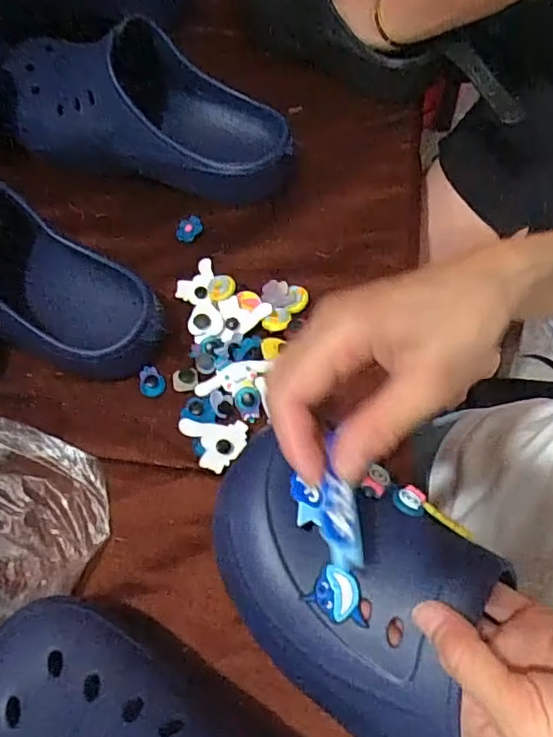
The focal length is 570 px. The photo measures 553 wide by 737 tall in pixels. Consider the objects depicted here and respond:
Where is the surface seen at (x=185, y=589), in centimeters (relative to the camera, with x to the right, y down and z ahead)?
(-5.8, 14.2, 36.2)

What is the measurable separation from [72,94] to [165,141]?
0.107 meters

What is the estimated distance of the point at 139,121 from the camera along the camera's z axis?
0.494m

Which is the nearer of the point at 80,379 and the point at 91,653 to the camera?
the point at 91,653

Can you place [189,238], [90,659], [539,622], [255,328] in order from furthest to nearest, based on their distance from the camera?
[189,238] > [255,328] > [90,659] > [539,622]

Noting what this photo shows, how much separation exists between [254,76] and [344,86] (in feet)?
0.436

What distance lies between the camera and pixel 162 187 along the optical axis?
1.714 ft

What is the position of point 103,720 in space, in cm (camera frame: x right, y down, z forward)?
(-8.1, 16.5, 26.6)

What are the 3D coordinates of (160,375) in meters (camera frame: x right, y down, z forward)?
(-0.090, 0.005, 0.439)

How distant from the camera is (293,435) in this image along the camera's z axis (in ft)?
0.790

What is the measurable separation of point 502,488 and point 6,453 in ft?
1.252

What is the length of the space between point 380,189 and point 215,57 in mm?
327

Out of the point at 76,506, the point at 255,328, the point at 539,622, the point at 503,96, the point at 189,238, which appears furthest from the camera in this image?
the point at 503,96

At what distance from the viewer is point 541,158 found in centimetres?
62.1

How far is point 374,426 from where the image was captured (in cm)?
24.5

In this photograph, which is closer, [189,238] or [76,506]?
[76,506]

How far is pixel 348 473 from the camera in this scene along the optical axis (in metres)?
0.248

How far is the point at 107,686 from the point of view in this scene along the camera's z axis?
28.0cm

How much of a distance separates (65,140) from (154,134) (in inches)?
4.08

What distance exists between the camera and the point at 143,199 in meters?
0.526

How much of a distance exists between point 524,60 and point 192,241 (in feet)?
1.169

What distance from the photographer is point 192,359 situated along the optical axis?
44.3cm

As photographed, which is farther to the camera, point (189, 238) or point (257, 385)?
point (189, 238)
